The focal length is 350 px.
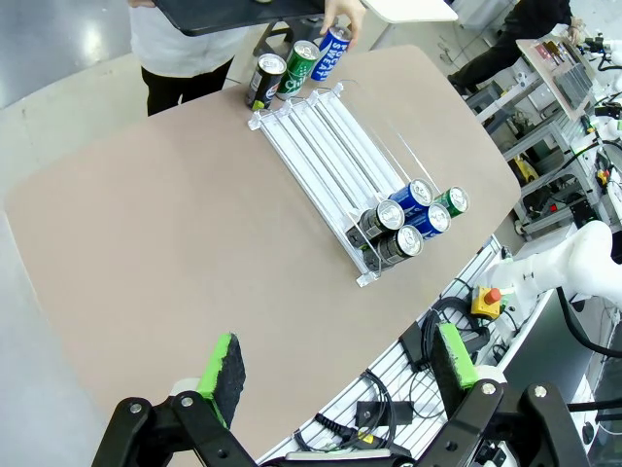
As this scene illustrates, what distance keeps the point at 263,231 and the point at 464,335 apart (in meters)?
0.624

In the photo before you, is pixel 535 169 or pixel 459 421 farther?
pixel 535 169

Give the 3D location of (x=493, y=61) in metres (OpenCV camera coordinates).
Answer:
(1.278, -1.226, 2.011)

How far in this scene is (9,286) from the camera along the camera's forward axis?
1.005m

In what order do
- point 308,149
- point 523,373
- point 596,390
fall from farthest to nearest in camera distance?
point 596,390 → point 523,373 → point 308,149

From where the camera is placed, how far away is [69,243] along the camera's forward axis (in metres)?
0.465

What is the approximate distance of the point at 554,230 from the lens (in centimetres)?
207.9

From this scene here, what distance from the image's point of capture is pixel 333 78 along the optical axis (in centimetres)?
78.1

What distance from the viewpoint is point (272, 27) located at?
1.738 meters

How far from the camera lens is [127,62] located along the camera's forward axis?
1548 mm

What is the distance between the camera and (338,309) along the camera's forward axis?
23.99 inches

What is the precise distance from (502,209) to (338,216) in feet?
1.788

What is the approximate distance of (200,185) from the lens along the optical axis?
0.579 meters

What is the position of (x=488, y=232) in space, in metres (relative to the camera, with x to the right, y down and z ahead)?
(0.462, -0.015, 0.834)

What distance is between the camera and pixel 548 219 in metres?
2.043

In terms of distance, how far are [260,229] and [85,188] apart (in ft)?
1.028

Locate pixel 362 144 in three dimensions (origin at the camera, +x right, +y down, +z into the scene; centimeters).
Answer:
(11.3, -20.1, 73.9)

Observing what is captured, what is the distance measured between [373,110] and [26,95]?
1725mm

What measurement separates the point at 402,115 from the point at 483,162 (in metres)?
0.297

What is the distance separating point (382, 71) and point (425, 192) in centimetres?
46.6

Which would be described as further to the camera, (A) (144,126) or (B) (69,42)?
(B) (69,42)

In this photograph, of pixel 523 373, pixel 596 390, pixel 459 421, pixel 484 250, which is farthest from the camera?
pixel 596 390

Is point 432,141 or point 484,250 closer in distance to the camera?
point 432,141
